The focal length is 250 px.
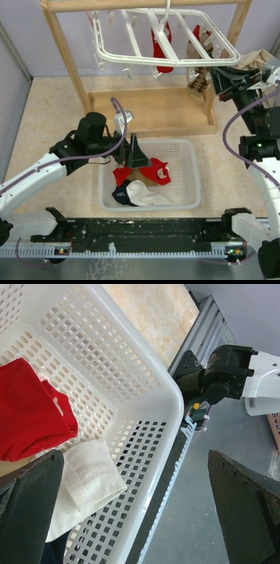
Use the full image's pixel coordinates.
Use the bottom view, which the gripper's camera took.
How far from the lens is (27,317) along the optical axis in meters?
0.306

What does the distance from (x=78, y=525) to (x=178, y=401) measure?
8.33 inches

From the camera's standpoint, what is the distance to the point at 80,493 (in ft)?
0.976

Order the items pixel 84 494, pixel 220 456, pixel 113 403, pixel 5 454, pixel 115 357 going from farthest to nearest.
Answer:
pixel 113 403, pixel 115 357, pixel 84 494, pixel 5 454, pixel 220 456

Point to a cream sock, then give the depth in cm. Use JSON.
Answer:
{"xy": [87, 479], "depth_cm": 30.3}

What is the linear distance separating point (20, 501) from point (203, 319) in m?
0.643

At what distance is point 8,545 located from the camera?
0.282 ft

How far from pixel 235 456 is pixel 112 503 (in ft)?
1.489

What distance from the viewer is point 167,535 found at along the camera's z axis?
1.518 feet

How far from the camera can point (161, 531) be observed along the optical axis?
17.85 inches

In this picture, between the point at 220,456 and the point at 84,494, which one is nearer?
the point at 220,456

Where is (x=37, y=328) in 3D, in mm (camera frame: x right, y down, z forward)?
(-133, -124, 322)

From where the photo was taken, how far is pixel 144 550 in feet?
1.371

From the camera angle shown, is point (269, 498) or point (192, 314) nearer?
point (269, 498)

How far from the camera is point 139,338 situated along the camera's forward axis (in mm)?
315

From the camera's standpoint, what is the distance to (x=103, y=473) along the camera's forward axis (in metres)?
0.310

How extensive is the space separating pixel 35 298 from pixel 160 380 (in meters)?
0.182

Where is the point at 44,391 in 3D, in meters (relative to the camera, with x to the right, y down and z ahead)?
(-0.096, -0.033, 0.248)
